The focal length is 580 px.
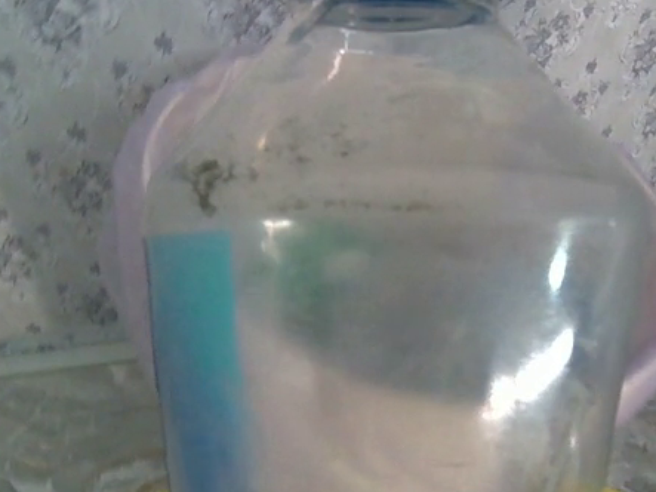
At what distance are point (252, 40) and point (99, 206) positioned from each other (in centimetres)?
17.0

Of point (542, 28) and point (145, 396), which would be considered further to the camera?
point (145, 396)

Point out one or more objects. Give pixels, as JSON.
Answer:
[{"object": "blue-capped bottle", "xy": [390, 297]}]

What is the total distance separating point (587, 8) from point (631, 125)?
0.512ft

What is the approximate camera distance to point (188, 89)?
0.297 meters

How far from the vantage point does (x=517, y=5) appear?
43.2cm

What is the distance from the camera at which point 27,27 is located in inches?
13.98

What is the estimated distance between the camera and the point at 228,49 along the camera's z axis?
397mm

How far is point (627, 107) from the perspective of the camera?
0.536 metres

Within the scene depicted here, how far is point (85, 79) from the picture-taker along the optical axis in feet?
1.262

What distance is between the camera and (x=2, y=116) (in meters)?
0.386

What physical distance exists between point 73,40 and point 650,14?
1.431ft

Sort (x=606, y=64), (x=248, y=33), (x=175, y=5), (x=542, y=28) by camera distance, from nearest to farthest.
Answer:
(x=175, y=5) → (x=248, y=33) → (x=542, y=28) → (x=606, y=64)

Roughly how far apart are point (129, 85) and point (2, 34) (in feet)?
0.240

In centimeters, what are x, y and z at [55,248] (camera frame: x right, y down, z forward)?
(-21.1, 0.2, 46.5)

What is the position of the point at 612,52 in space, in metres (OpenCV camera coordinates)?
(0.242, -0.164, 0.486)

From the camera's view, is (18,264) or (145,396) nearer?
(18,264)

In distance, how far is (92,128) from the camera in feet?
1.336
